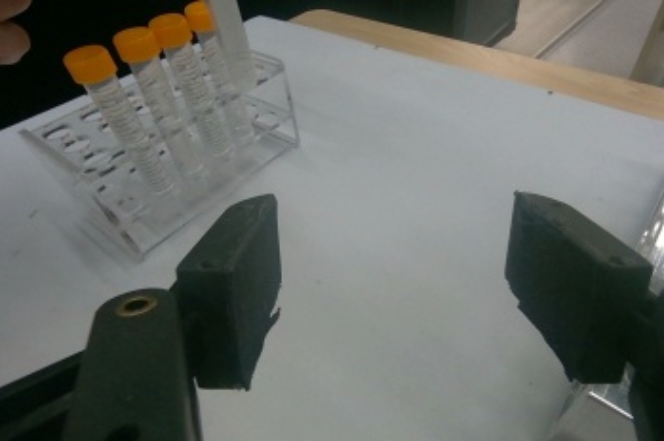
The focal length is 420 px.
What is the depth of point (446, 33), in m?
1.456
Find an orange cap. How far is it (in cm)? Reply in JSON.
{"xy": [88, 63], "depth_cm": 20.2}
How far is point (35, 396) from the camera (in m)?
0.063
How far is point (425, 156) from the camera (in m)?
0.326
